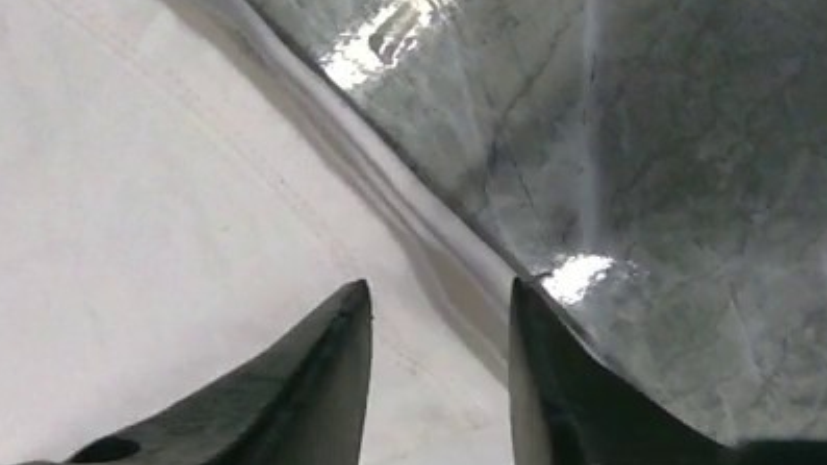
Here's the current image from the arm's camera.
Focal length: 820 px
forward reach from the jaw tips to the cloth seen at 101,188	3.7 centimeters
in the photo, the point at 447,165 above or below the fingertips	above
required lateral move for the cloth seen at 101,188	left
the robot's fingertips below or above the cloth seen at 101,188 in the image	below
